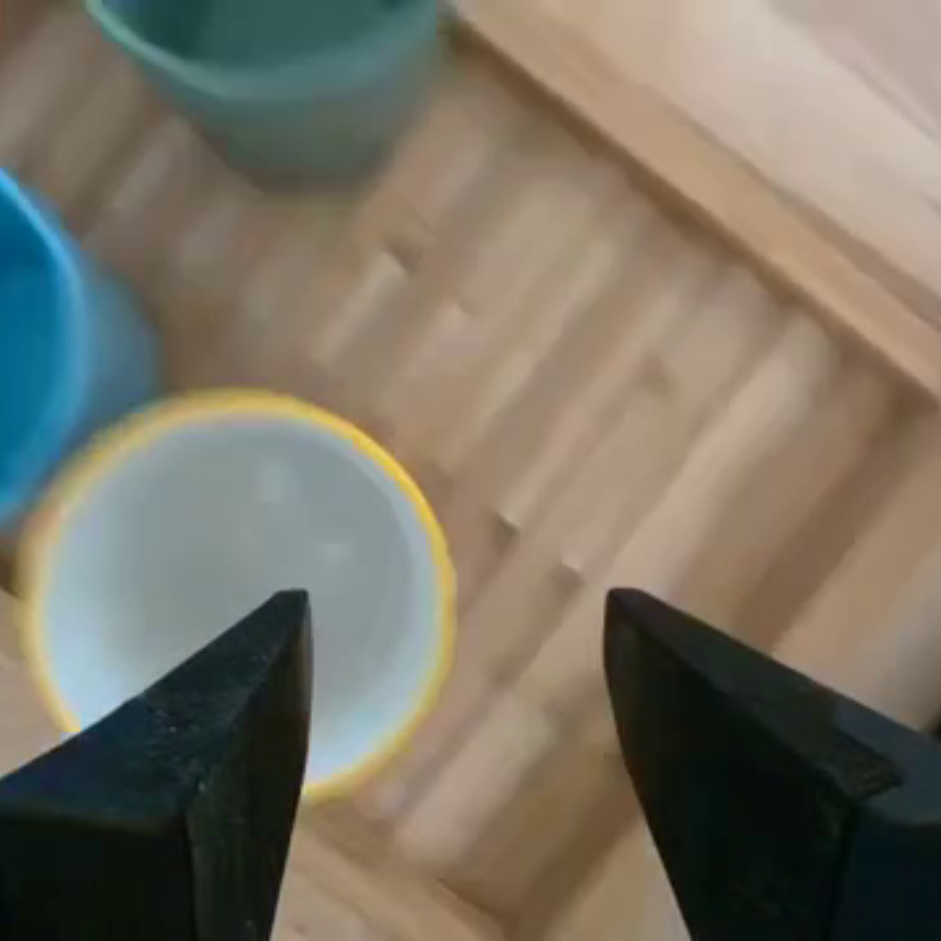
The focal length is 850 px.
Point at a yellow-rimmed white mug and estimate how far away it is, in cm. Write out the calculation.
Position in the image: (233, 497)
Opposite edges: (32, 525), (453, 639)
Apparent span = √((453 - 32)² + (639 - 525)²) = 436 px
Physical span ≈ 8.7 cm
Depth = focal length × physical span / apparent span = 850 × 8.7 / 436 = 17.0 cm
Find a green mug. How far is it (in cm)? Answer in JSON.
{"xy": [294, 77], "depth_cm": 17.3}
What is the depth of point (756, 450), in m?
0.281
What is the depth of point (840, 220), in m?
0.278
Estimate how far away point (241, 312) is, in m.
0.275
